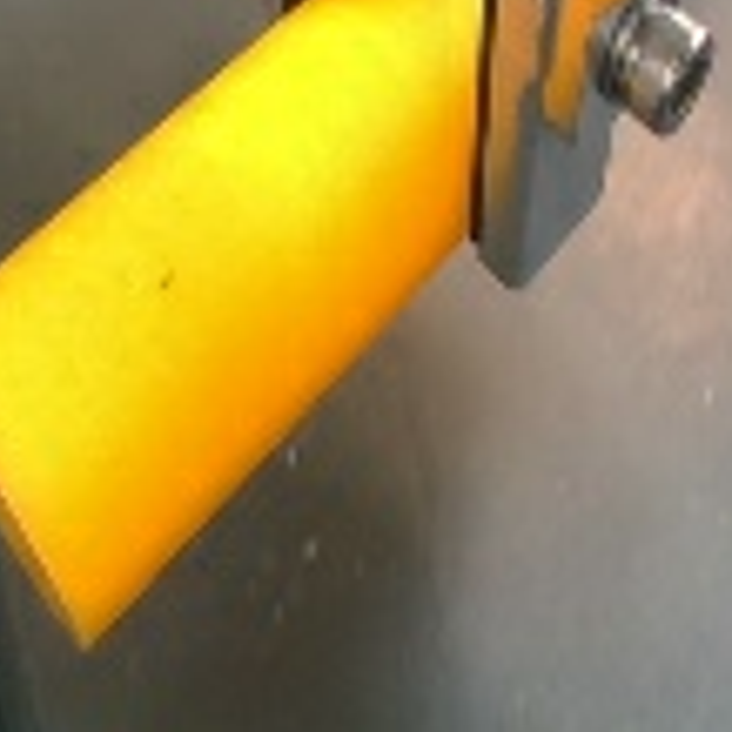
| point x=446, y=97 depth | 145 mm |
| point x=721, y=453 depth (from camera) | 190 mm |
| point x=661, y=43 depth from viewpoint | 121 mm |
